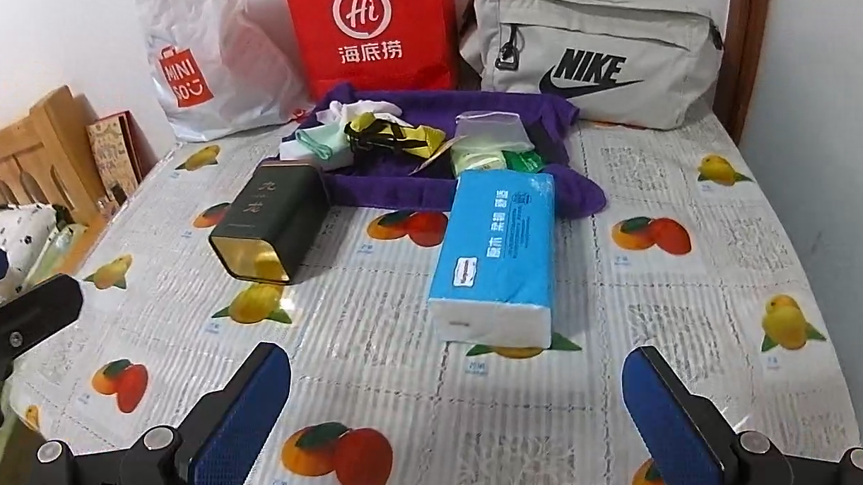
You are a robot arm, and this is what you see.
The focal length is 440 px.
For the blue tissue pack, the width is 8.6cm.
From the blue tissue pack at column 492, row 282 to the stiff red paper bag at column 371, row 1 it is 44.8cm.
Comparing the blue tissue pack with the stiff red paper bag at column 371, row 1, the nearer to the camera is the blue tissue pack.
